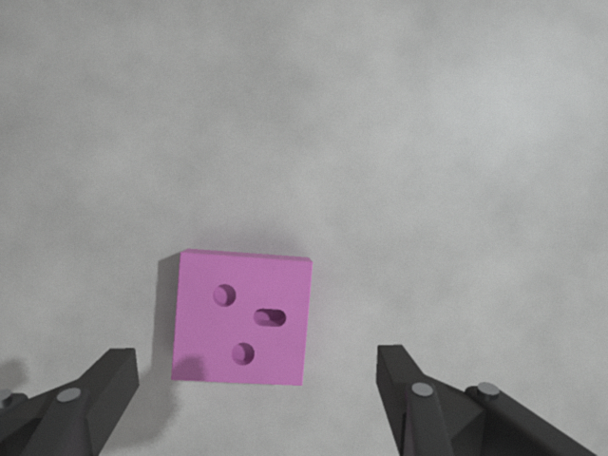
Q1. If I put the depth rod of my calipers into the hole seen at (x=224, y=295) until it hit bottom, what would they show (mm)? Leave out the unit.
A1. 7

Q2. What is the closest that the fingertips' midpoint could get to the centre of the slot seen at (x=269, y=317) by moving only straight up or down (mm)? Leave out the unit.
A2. 11

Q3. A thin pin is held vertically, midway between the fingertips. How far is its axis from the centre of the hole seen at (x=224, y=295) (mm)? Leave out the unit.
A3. 18

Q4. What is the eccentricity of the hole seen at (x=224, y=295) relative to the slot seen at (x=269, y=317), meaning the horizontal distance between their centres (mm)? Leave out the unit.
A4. 25

